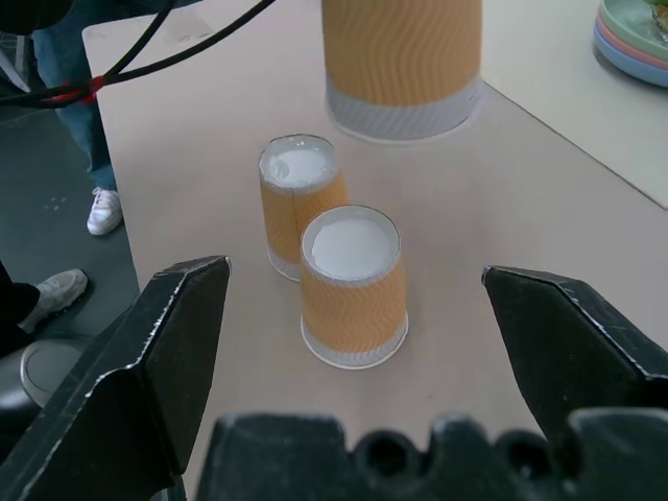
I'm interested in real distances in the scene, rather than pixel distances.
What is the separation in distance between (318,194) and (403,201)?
12.4cm

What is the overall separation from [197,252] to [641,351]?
11.72 inches

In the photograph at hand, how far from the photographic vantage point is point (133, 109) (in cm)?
45.3

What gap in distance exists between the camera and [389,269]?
198 mm

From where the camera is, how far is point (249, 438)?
49mm

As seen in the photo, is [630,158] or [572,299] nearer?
[572,299]

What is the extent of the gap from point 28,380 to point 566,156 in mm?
543

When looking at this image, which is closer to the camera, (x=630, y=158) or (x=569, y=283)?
(x=569, y=283)

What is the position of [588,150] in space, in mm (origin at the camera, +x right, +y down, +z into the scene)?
(238, -90, 376)

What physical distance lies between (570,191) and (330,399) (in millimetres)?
265

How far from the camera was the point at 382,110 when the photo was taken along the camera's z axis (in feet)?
0.559

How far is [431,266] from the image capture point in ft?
0.988

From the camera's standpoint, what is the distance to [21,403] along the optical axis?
0.377 meters

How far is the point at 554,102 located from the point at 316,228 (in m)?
0.350

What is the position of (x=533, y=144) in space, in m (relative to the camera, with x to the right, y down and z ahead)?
(0.193, -0.098, 0.387)

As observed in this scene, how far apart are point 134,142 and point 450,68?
356 mm

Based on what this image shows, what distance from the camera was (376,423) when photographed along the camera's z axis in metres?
0.234

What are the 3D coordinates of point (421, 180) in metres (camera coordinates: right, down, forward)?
(0.080, -0.060, 0.361)

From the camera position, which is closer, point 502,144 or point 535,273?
point 535,273

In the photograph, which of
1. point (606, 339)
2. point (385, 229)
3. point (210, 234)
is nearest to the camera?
point (606, 339)

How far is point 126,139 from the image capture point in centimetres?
41.8

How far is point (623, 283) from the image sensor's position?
0.284 metres

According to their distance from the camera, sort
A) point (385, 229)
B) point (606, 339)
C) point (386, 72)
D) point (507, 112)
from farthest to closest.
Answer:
point (507, 112)
point (385, 229)
point (386, 72)
point (606, 339)
